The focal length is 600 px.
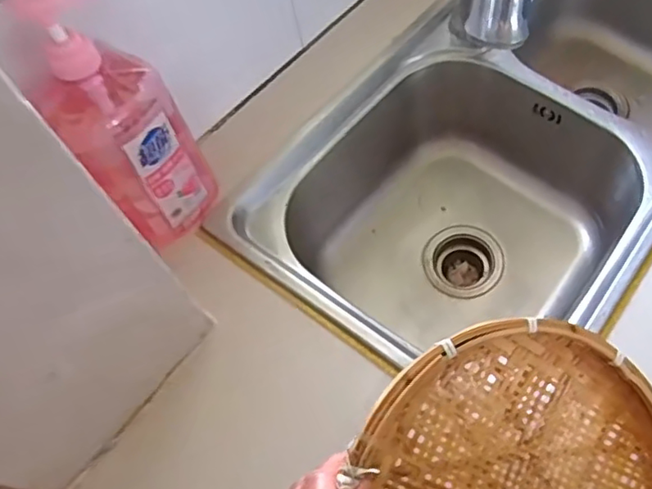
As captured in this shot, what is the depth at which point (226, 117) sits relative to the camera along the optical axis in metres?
0.739

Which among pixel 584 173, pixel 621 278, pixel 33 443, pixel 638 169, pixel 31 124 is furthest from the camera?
pixel 584 173

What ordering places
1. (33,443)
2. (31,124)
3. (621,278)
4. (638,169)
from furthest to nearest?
(638,169) → (621,278) → (33,443) → (31,124)

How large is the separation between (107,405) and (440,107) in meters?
0.533

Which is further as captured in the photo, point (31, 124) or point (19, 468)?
point (19, 468)

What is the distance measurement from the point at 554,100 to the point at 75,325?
584 millimetres

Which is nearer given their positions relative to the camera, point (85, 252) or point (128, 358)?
point (85, 252)

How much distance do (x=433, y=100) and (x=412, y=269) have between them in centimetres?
24.4

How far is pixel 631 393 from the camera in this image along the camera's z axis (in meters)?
0.455

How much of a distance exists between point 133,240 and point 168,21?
0.895 feet

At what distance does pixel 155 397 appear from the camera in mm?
585

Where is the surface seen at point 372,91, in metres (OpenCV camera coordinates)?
(0.060, -0.189, 0.754)

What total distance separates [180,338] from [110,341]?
8.2 centimetres

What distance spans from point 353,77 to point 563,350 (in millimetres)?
445

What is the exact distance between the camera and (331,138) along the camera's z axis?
0.726 metres

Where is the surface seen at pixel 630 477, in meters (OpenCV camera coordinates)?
(0.255, 0.198, 0.466)

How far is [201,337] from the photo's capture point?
60.2cm

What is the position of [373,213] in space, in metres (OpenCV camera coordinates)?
(0.071, -0.044, 0.866)

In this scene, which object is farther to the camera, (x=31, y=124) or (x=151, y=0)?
(x=151, y=0)

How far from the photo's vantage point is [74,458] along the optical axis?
0.545 metres

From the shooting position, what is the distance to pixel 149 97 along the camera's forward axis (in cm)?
54.6

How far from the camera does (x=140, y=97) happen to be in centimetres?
53.9

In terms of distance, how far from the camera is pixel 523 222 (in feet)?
2.715
